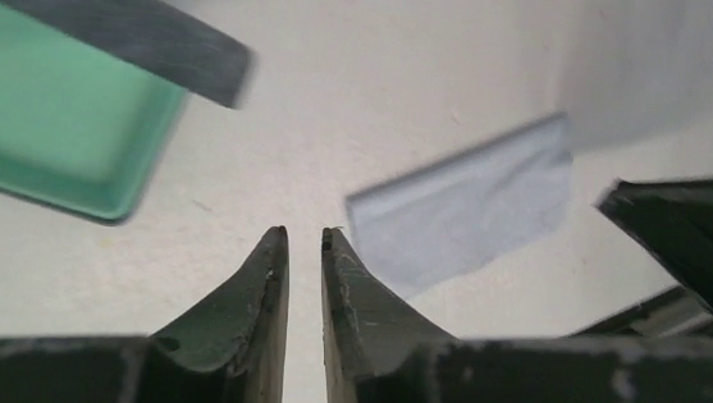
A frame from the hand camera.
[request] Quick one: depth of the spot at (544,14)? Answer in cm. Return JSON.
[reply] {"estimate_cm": 27.9}
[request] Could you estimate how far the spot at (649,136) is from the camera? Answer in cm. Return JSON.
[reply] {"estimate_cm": 34.8}
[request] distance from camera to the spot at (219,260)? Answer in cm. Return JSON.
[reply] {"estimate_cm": 24.9}
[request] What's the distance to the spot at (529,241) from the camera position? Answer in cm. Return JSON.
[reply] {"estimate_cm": 33.5}
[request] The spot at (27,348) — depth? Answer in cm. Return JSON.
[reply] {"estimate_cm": 3.2}
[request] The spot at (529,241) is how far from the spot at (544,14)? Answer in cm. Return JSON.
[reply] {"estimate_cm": 13.0}
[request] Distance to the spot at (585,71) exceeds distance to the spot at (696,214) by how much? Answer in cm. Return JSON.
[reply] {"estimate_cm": 4.4}
